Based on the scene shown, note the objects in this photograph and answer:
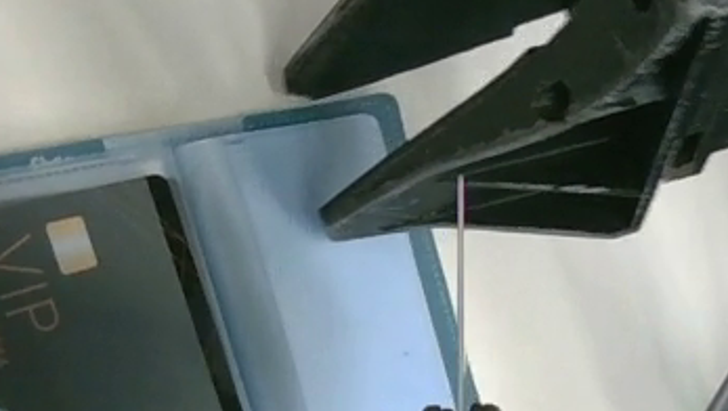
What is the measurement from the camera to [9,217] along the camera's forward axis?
0.618 ft

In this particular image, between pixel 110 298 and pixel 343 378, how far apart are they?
2.70 inches

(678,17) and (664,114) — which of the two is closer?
(678,17)

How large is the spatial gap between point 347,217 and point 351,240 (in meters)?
0.02

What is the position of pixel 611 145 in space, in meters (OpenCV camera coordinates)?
(0.058, -0.014, 0.210)

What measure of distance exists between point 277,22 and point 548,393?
6.39 inches

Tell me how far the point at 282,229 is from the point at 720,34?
121 millimetres

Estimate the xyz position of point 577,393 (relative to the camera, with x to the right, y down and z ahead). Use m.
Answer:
(0.083, 0.073, 0.339)

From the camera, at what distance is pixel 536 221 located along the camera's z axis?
0.23 meters

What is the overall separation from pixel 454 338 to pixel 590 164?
0.282 ft

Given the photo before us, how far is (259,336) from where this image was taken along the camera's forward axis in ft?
0.74

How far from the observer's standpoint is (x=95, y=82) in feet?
0.72

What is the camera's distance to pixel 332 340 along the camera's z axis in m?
0.24

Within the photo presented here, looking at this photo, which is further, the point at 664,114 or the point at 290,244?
the point at 290,244

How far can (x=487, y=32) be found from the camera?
25.0 cm

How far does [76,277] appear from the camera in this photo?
0.20m

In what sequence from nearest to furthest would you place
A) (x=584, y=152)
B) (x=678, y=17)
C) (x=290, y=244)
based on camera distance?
(x=678, y=17), (x=584, y=152), (x=290, y=244)

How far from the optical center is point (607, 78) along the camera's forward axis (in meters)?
0.17

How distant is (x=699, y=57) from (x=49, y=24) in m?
0.14

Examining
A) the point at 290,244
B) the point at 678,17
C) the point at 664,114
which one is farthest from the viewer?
the point at 290,244

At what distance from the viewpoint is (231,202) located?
22.8 cm

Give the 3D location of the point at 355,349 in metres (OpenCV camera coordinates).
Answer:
(-0.002, 0.039, 0.246)

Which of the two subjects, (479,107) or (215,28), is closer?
(479,107)
